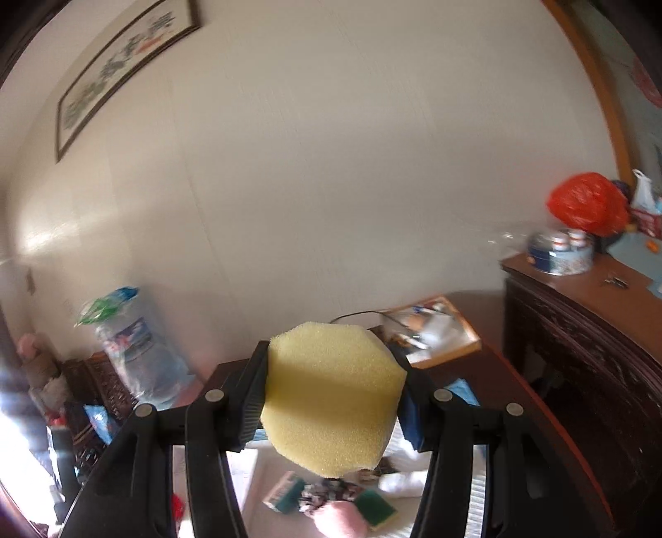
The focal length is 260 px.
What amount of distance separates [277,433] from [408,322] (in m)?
0.639

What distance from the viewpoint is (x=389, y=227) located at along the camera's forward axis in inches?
29.06

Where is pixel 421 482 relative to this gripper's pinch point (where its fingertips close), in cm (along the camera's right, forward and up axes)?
(12.9, 12.7, -24.7)

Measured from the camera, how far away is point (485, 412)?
6.5cm

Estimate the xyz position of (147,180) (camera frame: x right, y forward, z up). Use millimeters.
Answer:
(-675, 725, 371)

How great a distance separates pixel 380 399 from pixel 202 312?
92.1cm

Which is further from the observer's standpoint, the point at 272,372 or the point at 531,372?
the point at 531,372

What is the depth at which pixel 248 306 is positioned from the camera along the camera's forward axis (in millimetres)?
843

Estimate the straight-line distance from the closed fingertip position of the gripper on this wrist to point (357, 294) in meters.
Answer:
0.684

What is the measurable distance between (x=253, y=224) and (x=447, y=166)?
62.9 cm

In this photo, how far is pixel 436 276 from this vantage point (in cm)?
77.3

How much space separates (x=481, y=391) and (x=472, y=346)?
0.133m

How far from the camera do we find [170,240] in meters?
0.789

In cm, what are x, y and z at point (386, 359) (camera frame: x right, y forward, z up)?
(2.2, 9.3, -3.0)

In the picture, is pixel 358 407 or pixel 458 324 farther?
pixel 458 324

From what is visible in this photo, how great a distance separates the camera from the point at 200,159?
0.700 m

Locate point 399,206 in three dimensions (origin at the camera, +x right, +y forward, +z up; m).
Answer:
(0.209, 0.717, 0.217)

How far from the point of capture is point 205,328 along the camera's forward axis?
34.80 inches

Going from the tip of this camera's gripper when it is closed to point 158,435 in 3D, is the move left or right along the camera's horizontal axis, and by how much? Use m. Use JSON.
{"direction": "left", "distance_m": 0.053}

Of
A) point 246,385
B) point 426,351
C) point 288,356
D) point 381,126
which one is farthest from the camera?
point 381,126

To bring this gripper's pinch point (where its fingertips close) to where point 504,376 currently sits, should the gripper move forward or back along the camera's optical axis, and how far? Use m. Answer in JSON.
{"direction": "forward", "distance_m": 0.271}

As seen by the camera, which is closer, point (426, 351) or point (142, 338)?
point (426, 351)

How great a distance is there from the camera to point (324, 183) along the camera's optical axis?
2.331ft

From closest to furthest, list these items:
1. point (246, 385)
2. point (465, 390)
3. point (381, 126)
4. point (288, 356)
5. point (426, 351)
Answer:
point (246, 385), point (288, 356), point (465, 390), point (426, 351), point (381, 126)

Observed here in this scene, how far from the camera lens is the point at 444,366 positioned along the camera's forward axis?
506 mm

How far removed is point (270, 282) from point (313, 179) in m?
0.350

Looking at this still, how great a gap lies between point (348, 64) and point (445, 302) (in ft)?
2.642
